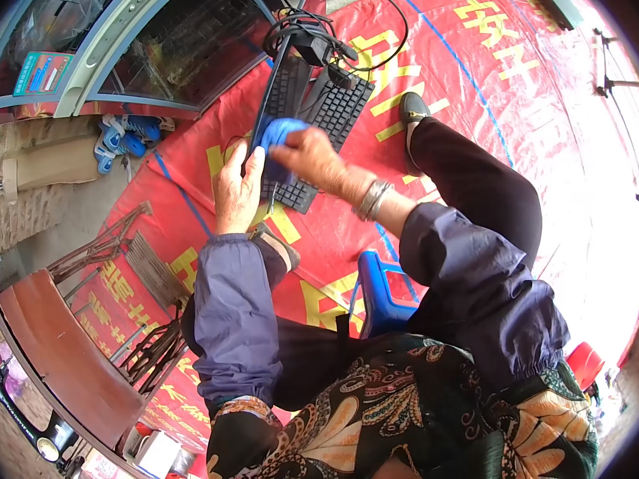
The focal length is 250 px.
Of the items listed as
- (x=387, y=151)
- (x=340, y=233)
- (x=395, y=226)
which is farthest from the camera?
(x=340, y=233)

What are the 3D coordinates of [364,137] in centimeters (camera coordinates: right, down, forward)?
(13.1, -29.0, 64.8)

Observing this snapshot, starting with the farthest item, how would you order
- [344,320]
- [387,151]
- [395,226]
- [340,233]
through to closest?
[340,233] → [387,151] → [344,320] → [395,226]

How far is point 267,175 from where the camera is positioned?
671 millimetres

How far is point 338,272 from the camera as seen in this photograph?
2.597 ft

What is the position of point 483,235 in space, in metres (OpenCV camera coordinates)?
(0.164, -0.004, 0.205)

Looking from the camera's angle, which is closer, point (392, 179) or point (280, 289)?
point (392, 179)

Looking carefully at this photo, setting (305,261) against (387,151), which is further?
(305,261)

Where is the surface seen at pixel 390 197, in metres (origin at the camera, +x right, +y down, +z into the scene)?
(0.080, -0.048, 0.266)

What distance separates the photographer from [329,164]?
0.291 metres

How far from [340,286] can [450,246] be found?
615 millimetres

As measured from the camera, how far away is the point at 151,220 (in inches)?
32.23

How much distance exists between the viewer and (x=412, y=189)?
0.679m

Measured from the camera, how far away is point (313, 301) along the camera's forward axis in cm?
85.7

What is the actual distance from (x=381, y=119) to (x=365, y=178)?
45.4cm

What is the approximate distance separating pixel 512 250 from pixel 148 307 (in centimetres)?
141.7

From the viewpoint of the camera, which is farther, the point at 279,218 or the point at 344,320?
the point at 279,218

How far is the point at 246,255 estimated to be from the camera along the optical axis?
290mm

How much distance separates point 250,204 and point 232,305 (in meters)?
0.128

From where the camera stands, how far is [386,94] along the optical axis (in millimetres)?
594

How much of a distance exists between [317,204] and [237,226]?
0.456 meters

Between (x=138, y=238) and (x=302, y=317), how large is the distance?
0.720 meters

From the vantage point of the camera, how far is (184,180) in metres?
0.731
